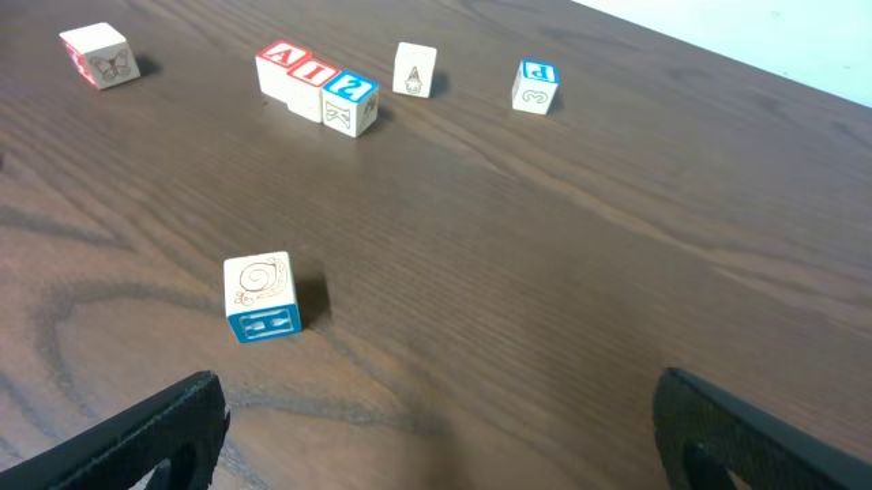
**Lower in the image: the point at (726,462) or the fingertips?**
The point at (726,462)

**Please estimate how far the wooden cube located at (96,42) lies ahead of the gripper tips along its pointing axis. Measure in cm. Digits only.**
25.4

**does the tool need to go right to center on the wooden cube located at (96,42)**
No

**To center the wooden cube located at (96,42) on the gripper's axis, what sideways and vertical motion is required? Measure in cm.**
left: 23.0, up: 7.1

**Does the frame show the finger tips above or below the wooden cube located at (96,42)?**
Below

